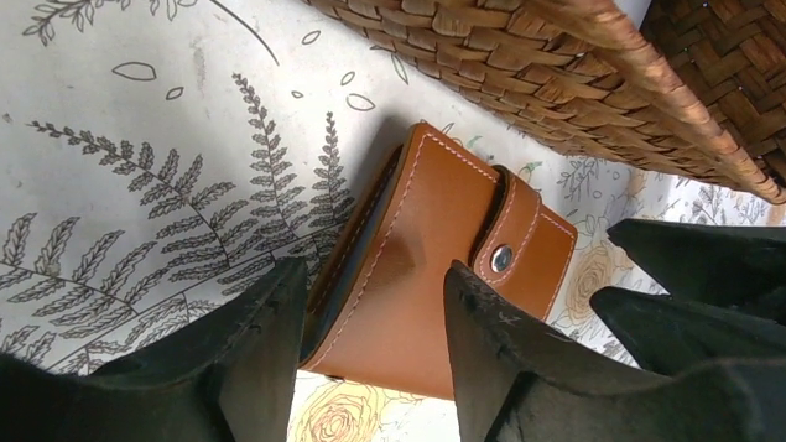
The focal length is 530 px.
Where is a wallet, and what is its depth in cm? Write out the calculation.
Location: (447, 209)
Endpoints: (382, 387), (503, 168)
Apparent size = sqrt((503 - 382)^2 + (387 - 168)^2) = 250 px
Physical size ≈ 7.9 cm
Depth = focal length * physical size / apparent size = 530 * 7.9 / 250 = 16.7 cm
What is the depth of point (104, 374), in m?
0.071
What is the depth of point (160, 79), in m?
0.116
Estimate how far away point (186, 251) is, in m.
0.131
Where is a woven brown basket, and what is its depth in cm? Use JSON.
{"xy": [713, 77], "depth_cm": 18.4}
